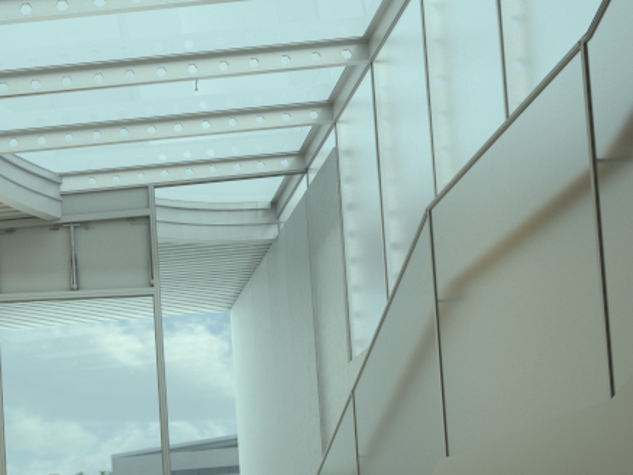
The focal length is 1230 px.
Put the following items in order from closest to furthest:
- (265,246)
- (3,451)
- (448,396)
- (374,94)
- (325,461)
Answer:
(448,396) → (325,461) → (374,94) → (3,451) → (265,246)

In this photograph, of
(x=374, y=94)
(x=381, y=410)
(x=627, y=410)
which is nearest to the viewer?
(x=627, y=410)

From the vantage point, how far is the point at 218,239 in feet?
50.8

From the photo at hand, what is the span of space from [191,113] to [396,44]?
2.99m

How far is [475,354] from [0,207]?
10949mm

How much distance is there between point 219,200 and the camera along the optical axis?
1561 cm

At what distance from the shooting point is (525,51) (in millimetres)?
8663

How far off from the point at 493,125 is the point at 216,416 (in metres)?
6.76

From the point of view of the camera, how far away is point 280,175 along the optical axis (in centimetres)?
1584

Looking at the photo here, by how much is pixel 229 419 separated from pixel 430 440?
1000cm

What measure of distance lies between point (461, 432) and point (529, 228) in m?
0.99

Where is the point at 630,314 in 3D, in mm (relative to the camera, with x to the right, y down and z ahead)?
(809, 214, 3362)

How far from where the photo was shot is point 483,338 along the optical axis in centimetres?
449

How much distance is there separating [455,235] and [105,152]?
1043 cm

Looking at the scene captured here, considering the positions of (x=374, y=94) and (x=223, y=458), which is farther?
(x=223, y=458)

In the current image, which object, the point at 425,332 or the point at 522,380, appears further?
the point at 425,332

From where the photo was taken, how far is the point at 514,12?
8.85m

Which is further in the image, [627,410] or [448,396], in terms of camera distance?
[448,396]

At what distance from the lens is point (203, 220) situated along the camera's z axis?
15506mm

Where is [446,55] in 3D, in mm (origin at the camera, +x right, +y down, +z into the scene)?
(977, -1347, 10312)

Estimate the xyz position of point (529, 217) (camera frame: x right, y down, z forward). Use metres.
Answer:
(0.66, -0.04, 4.08)

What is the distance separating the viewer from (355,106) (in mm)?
13332

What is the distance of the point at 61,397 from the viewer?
47.8 ft
